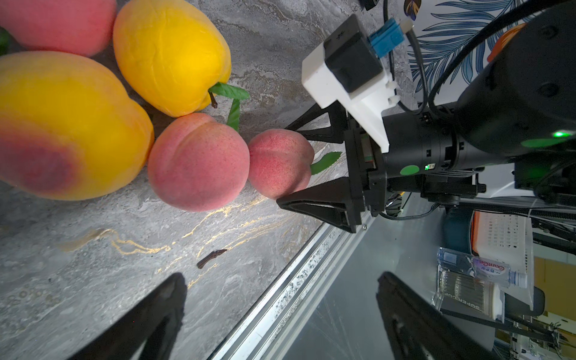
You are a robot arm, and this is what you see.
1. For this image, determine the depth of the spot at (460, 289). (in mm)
around 615 millimetres
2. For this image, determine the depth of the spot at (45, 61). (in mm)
around 103 millimetres
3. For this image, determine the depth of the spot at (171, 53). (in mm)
around 130 millimetres
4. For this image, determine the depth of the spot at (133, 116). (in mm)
around 128 millimetres
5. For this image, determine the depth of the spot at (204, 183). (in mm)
around 145 millimetres
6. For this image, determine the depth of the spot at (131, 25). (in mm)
around 126 millimetres
